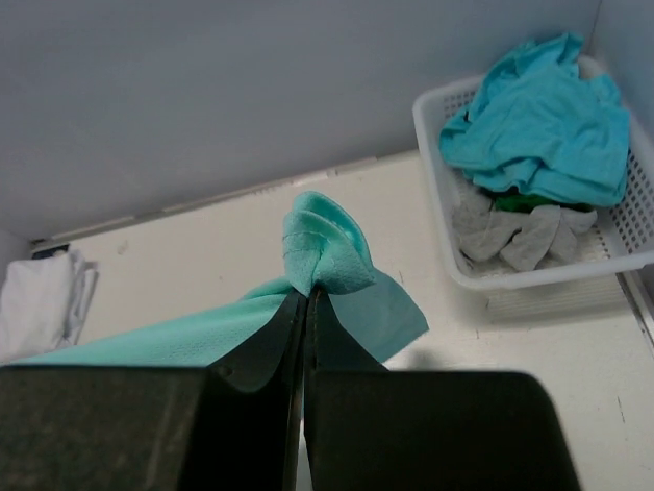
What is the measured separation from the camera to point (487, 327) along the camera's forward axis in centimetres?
54.6

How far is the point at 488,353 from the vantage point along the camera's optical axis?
52.9 cm

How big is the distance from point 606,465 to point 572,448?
0.034 m

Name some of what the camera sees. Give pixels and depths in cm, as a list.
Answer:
- folded white t-shirt [35,301]: 78.4 cm
- bunched hem [327,250]: 14.5 cm

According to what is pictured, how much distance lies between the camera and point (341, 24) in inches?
21.76

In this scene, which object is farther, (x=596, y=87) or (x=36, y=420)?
(x=596, y=87)

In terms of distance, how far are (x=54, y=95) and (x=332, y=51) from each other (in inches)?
17.11

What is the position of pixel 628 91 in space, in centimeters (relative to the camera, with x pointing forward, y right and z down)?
(51.4, 38.3, -19.6)

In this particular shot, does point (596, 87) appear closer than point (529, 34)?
Yes

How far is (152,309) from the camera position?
29.05 inches

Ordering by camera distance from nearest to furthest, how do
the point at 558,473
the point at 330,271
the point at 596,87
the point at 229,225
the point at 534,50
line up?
the point at 558,473, the point at 330,271, the point at 596,87, the point at 534,50, the point at 229,225

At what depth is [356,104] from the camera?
669 millimetres

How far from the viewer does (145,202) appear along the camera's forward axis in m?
0.863

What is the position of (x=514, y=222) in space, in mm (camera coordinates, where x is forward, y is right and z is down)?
(540, 250, -30)

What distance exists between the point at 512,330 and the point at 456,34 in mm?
415

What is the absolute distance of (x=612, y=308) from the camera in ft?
1.676

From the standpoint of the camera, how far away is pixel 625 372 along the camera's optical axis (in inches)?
18.64
